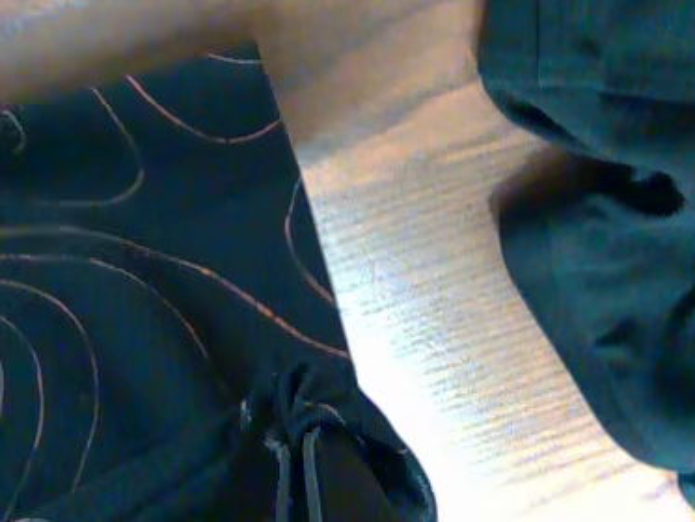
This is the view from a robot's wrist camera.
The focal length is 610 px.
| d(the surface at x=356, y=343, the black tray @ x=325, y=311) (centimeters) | not in this picture |
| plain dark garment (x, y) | x=671, y=232 |
